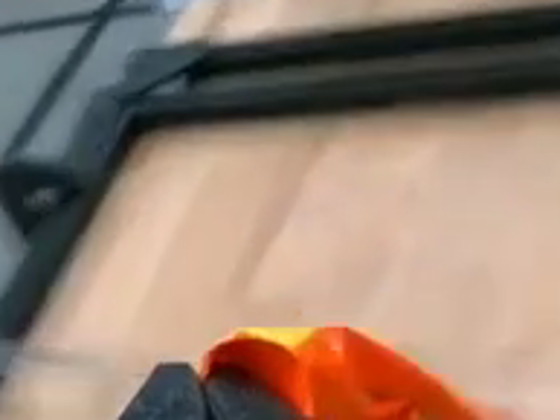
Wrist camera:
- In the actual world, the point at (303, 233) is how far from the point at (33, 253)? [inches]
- 6.4 in.
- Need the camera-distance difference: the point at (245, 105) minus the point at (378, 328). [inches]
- 6.5 in.
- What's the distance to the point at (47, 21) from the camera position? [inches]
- 116.8 in.
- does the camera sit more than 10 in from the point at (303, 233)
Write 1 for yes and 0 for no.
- 1
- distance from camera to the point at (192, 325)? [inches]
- 19.2 in.
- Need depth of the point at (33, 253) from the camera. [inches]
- 21.7 in.
